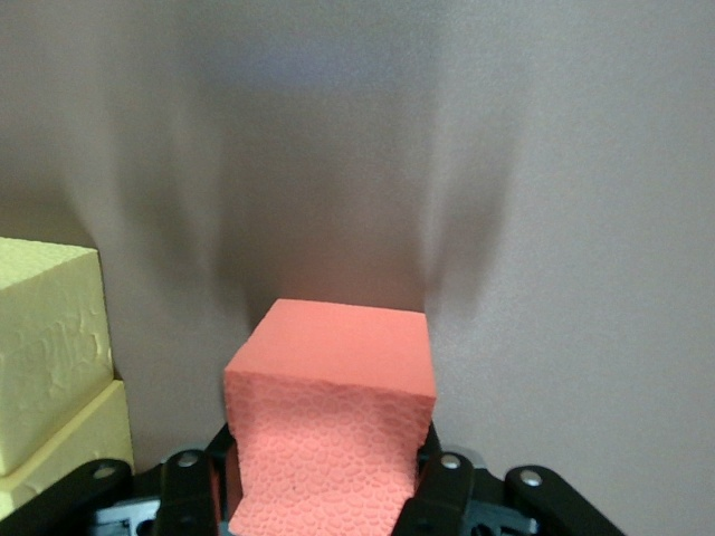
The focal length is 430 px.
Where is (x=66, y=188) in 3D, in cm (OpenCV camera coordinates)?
(-11.3, -3.3, 16.5)

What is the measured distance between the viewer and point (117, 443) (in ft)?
0.638

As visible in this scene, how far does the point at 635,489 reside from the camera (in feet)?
0.639

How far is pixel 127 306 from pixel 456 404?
14.5 centimetres

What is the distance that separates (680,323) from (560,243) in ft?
0.196

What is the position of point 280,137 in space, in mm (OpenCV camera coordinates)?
(-29, -48, 154)

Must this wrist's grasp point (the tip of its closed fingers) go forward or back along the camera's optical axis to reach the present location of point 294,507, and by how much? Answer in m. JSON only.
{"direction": "back", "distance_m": 0.034}

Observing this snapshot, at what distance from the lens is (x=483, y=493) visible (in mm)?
108

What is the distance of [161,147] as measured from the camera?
15.8cm

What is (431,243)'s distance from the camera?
6.43 inches

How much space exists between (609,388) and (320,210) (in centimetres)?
13.9

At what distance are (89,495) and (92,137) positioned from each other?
0.123 metres

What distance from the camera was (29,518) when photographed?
9.1 centimetres

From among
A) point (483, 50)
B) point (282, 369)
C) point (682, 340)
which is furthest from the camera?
point (682, 340)

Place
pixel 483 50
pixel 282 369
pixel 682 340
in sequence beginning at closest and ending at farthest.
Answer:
pixel 282 369, pixel 483 50, pixel 682 340

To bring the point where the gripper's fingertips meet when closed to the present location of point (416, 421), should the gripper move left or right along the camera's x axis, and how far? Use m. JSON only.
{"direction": "right", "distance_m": 0.025}

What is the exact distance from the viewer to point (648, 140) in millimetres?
147

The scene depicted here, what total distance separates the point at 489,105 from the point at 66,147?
0.155 metres

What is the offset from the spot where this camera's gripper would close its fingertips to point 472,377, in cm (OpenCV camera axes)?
(5.7, -1.8, 1.7)

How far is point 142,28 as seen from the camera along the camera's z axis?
0.476ft

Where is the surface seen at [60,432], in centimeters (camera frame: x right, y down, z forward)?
(-11.2, 6.0, 16.0)

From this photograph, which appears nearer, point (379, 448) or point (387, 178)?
point (379, 448)

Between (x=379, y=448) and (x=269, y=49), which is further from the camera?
(x=269, y=49)

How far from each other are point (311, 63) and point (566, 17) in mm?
84

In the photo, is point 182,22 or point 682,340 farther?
point 682,340

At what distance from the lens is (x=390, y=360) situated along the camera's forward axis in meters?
0.130

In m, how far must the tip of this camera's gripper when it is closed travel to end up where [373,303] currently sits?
0.053
